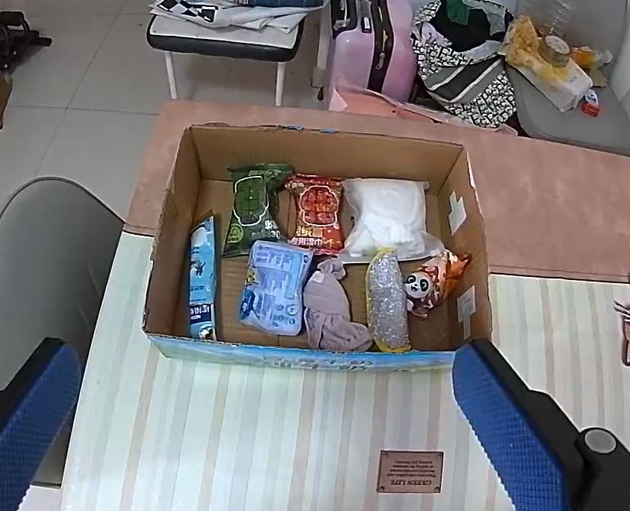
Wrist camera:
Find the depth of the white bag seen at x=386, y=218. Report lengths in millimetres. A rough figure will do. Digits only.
526
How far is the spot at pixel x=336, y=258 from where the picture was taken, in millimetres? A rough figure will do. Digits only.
533
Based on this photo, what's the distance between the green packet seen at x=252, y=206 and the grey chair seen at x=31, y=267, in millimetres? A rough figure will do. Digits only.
266
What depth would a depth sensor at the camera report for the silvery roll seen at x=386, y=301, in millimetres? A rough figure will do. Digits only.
490
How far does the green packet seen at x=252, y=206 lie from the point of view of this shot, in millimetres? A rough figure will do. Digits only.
534
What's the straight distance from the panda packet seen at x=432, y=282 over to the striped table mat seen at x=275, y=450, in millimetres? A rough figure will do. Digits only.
247
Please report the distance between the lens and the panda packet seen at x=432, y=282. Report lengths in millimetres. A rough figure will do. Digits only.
505
